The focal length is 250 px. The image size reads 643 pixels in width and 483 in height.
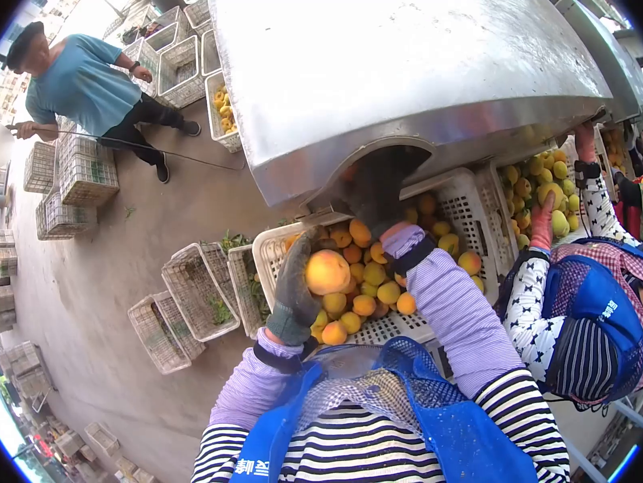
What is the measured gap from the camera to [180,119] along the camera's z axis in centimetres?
131.5

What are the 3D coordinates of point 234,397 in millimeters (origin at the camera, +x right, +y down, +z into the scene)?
(-131, 237, 302)

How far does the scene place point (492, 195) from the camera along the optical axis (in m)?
0.53

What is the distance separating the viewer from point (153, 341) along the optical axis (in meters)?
1.41

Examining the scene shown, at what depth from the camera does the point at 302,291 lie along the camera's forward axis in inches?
12.56

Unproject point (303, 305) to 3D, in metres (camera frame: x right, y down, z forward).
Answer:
(-0.023, 0.086, 0.322)

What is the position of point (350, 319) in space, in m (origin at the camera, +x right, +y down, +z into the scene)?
(0.080, 0.214, 0.649)

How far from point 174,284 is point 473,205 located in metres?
1.61

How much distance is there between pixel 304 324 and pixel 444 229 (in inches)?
19.70

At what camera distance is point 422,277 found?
0.30 metres

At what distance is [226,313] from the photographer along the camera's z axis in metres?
1.55

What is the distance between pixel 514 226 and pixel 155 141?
2.12m

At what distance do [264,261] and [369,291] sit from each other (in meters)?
0.33

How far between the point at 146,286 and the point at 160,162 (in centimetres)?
110.5

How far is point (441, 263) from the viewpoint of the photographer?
297 millimetres

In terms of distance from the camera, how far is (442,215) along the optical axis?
67.6 centimetres

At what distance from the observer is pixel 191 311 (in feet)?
4.54
